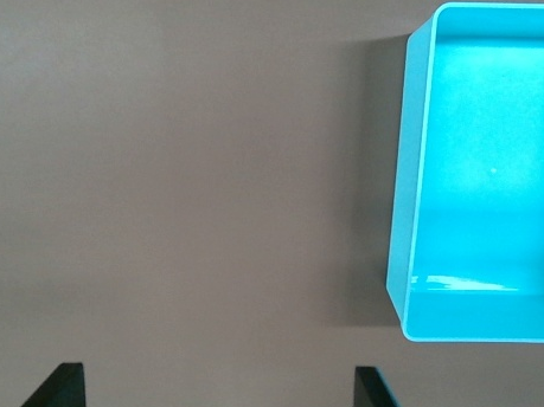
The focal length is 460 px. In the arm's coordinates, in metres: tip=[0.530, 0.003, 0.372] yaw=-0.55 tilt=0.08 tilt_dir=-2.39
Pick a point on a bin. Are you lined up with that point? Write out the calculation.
Bin: at (410, 207)
Spot straight below the gripper: (248, 200)
Error right in the image ≈ 0.160 m
Error up in the image ≈ 0.003 m
Image right, in the arm's axes = (cos(yaw), sin(yaw)) = (cos(-0.55), sin(-0.55)) = (0.853, -0.523)
Image up, in the arm's axes = (-sin(yaw), cos(yaw)) = (0.523, 0.853)
Move = error right · image right + error up · image up = 0.160 · (0.853, -0.523) + 0.003 · (0.523, 0.853) = (0.138, -0.081) m
Goal = tip + move = (0.530, 0.003) + (0.138, -0.081) = (0.668, -0.078) m
Length of the move = √(0.138² + (-0.081)²) = 0.160 m
Lined up (within 0.02 m)? 0.160 ≥ 0.02, so no
